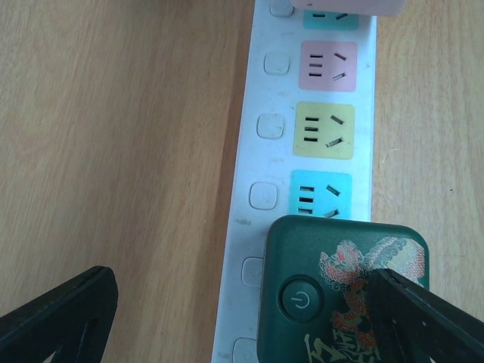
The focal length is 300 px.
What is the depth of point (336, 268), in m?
0.10
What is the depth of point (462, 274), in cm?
17.6
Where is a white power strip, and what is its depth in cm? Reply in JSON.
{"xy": [268, 160], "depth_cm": 17.1}
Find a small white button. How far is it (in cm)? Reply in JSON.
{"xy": [262, 198], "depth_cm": 16.7}
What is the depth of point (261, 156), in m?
0.17
